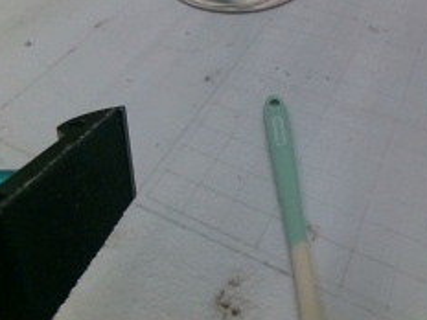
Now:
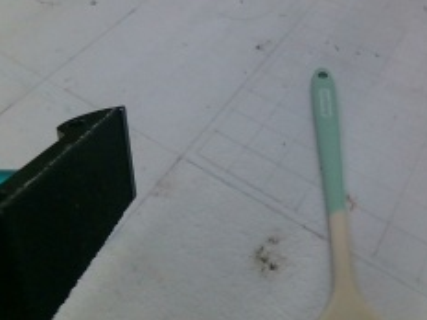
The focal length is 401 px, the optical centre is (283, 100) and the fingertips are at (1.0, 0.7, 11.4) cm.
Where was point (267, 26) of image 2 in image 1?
[216, 56]
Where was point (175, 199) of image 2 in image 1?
[126, 249]
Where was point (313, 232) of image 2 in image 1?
[276, 269]
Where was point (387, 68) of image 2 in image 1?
[338, 91]
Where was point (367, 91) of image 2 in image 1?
[320, 115]
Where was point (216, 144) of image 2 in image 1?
[168, 184]
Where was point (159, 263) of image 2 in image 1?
out of view
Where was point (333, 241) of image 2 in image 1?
[297, 276]
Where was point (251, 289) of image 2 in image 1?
out of view
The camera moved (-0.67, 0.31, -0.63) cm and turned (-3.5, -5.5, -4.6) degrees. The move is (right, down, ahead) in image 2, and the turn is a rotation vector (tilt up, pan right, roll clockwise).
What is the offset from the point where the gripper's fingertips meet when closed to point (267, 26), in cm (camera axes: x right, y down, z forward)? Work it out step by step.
Same point in image 1: (216, 56)
Lens distortion: small
Without the rotation = (216, 56) rotated by (3.5, 5.5, 4.6) degrees = (259, 28)
Parallax in x = 259 - 267 = -8 px, too small to triangulate
Depth by eye: about 32.1 cm
Right of the camera = (x - centre x) * depth / focal length = (267 - 283) * 32.1 / 401 = -1.3 cm
Down from the camera = (y - centre y) * depth / focal length = (26 - 100) * 32.1 / 401 = -5.9 cm
Offset = (right, down, depth) - fingertips = (-1.3, -5.9, 32.1) - (1.0, 0.7, 11.4) = (-2.3, -6.6, 20.7) cm
Between the fingers? no
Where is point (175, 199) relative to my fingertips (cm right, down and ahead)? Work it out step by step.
Same point in image 1: (126, 249)
Lens distortion: small, but there's too little parallax to triangulate reliably
Depth by eye: about 22.8 cm
Right of the camera = (x - centre x) * depth / focal length = (175 - 283) * 22.8 / 401 = -6.1 cm
Down from the camera = (y - centre y) * depth / focal length = (199 - 100) * 22.8 / 401 = 5.6 cm
Offset = (right, down, depth) - fingertips = (-6.1, 5.6, 22.8) - (1.0, 0.7, 11.4) = (-7.1, 4.9, 11.4) cm
Between the fingers? no
